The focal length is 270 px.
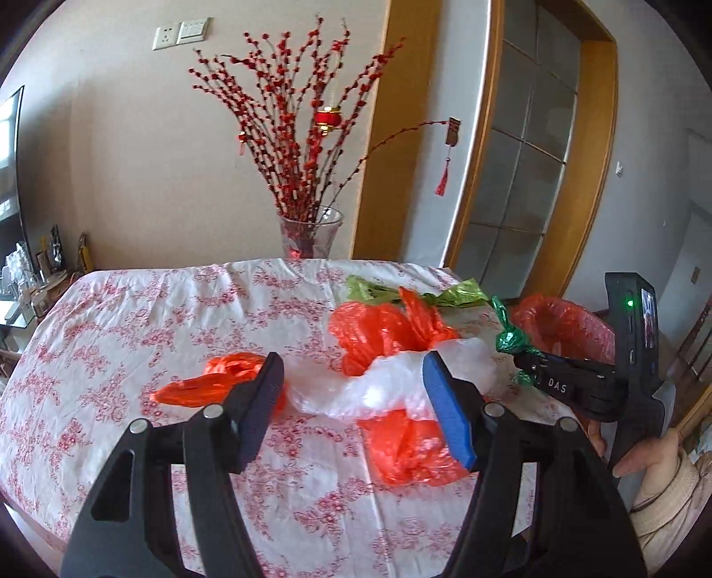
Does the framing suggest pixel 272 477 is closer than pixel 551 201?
Yes

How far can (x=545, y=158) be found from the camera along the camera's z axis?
1.144 metres

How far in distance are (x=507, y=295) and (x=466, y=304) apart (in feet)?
5.200

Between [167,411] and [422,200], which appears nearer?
[167,411]

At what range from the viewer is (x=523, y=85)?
0.883m

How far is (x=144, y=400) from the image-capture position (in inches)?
6.82

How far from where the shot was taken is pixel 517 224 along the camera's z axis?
1356mm

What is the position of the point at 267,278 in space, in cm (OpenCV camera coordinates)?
(-11.5, -1.6, 35.0)

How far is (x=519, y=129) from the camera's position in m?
1.034

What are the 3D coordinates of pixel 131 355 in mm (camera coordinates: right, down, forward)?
(-231, 68, 209)

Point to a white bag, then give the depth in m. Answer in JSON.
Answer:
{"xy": [383, 383], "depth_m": 0.175}

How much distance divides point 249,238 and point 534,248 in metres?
1.647

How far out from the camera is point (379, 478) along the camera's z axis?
164 millimetres

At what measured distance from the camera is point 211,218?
723mm

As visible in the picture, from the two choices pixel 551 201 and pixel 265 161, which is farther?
pixel 551 201

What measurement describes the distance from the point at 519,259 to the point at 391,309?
1.617 metres

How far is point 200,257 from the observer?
77.9cm

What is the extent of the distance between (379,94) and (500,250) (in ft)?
3.870
